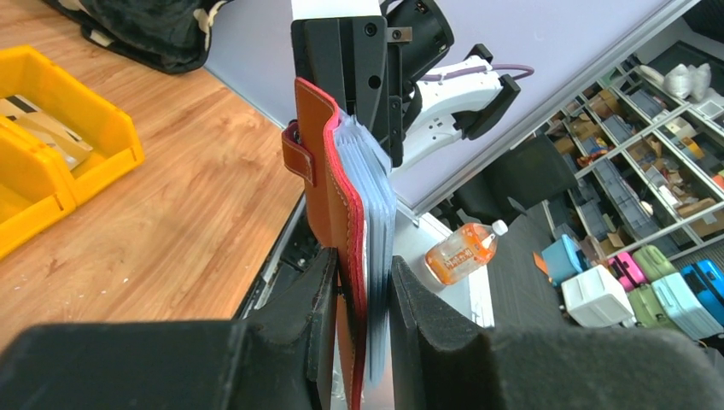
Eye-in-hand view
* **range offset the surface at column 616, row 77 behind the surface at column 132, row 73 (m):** 5.185
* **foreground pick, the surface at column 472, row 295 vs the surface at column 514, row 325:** surface at column 472, row 295
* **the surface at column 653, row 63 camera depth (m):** 5.430
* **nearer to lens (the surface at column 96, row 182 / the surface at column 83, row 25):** surface at column 96, row 182
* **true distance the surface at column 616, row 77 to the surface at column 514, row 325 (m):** 5.136
